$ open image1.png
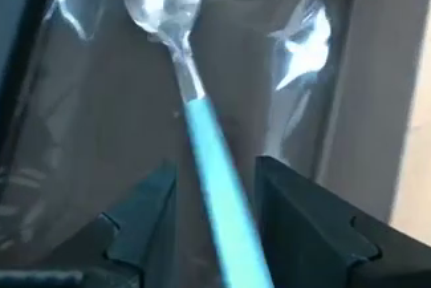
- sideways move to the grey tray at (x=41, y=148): 6.6 centimetres to the left
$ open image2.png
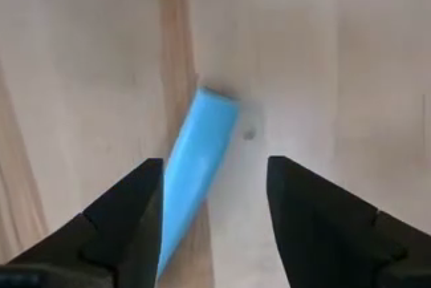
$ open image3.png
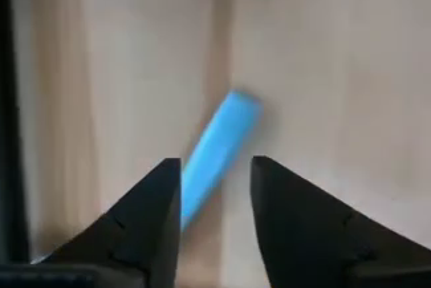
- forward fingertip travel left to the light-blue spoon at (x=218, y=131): 6.1 centimetres
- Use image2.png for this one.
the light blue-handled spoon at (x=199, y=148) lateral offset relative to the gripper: 0.5 centimetres to the left
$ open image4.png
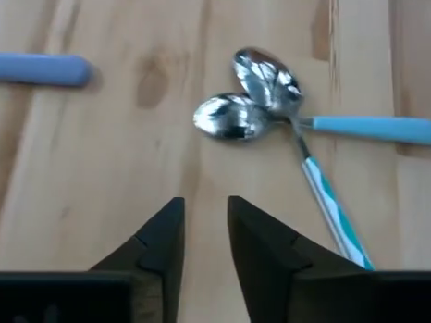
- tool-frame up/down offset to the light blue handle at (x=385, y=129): 1.2 centimetres up
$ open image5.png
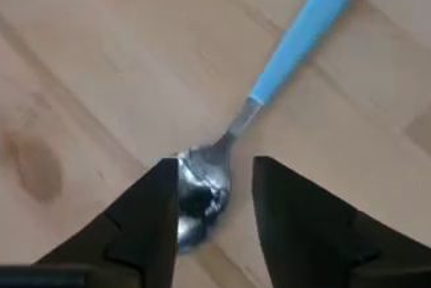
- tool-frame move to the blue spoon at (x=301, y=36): 3.9 centimetres to the right / 2.1 centimetres up / 8.1 centimetres forward
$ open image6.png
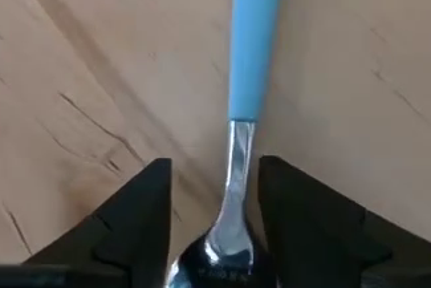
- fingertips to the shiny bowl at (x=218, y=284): 2.6 centimetres
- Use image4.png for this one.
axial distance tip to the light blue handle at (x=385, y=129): 7.4 centimetres
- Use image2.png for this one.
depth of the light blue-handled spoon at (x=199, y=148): 13.2 centimetres
